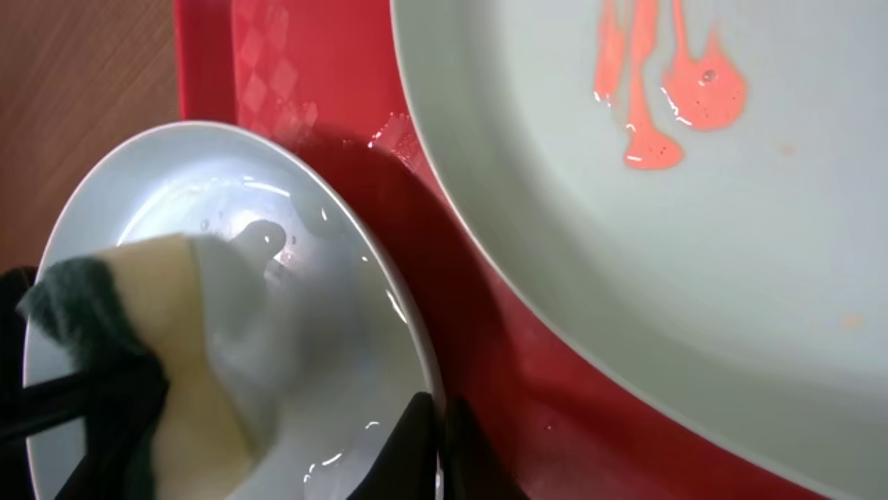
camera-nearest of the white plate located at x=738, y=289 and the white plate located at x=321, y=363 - The white plate located at x=738, y=289
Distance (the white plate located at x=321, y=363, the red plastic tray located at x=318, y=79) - 8.7 centimetres
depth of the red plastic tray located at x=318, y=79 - 14.3 centimetres
